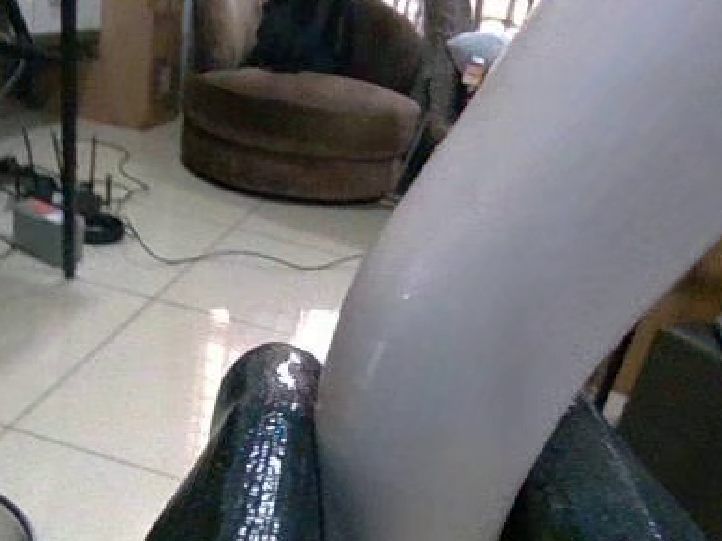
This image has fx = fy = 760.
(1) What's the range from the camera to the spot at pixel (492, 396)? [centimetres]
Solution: The depth is 6.1 cm.
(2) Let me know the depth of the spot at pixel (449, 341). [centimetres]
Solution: About 6.1 cm.
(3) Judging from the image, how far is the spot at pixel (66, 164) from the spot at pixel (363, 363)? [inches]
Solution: roughly 57.5 in
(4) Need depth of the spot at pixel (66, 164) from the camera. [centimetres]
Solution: The depth is 140.0 cm.
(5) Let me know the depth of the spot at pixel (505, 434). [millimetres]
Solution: 62 mm or so.
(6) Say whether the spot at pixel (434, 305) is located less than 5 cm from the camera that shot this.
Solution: No
